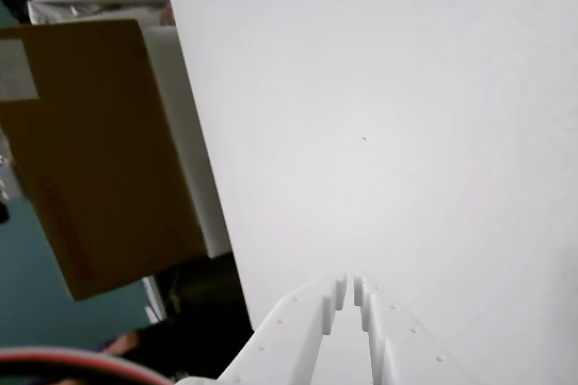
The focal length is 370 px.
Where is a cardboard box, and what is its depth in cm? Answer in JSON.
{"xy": [100, 151], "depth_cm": 67.2}
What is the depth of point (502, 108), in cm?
12.9
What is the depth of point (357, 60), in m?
0.177
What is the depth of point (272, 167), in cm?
30.4
